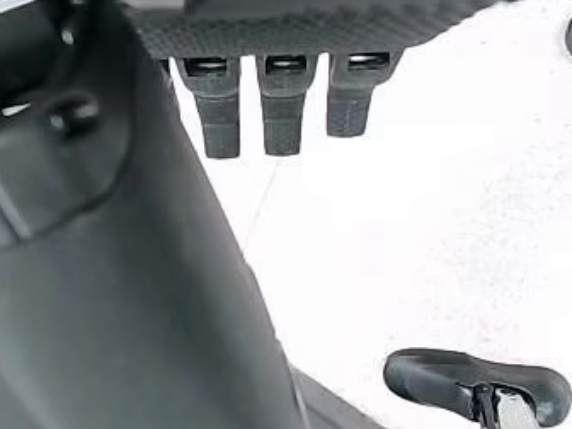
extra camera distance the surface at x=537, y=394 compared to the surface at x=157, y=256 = 51.1 cm
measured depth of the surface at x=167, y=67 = 13.2 cm
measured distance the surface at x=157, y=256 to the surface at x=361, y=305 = 58.3 cm
